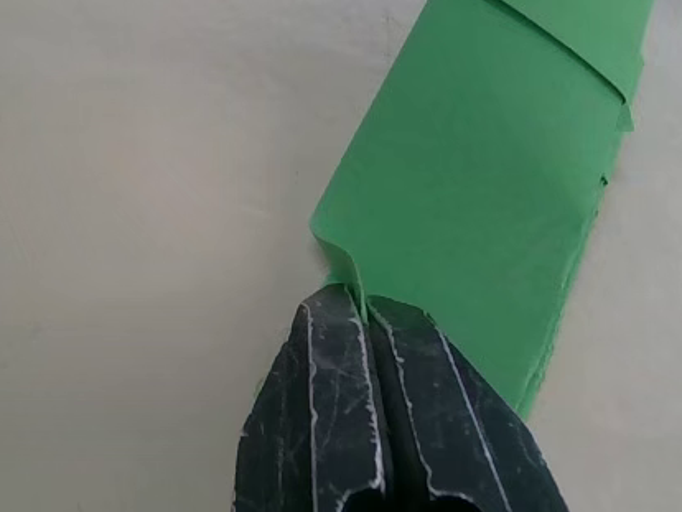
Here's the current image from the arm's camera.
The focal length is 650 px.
Work out which of the spot at (139,198) and the spot at (616,152) is closer to the camera.
the spot at (139,198)
Distance from the spot at (422,453) to the spot at (186,56), in m?
0.106m
Given 0.05m, is the spot at (178,389) nearer the camera than that?
no
